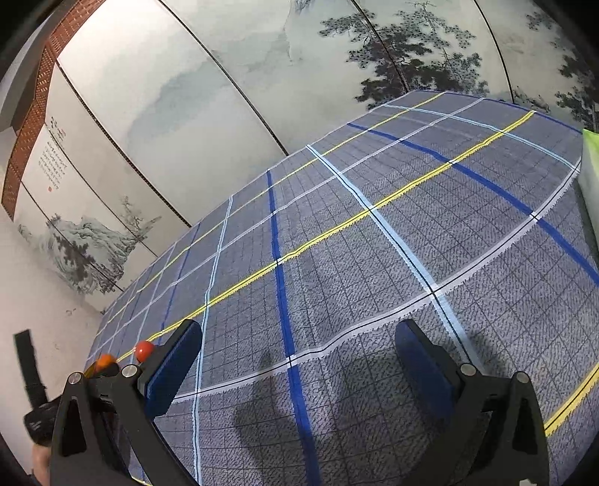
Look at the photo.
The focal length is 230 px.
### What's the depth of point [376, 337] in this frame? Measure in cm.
12.3

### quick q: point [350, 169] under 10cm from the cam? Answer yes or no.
No.

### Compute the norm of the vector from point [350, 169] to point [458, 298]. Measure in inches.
8.8

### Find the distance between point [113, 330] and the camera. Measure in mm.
460

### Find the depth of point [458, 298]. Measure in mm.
107

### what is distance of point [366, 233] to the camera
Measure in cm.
18.8

